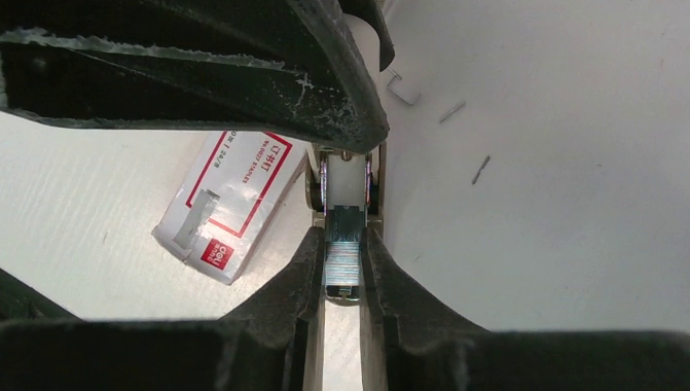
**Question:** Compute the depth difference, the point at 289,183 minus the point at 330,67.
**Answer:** Approximately 3.5 inches.

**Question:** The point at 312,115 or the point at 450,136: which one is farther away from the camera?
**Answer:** The point at 450,136.

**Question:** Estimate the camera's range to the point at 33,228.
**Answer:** Approximately 8.1 inches.

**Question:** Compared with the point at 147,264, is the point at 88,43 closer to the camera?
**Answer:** Yes.

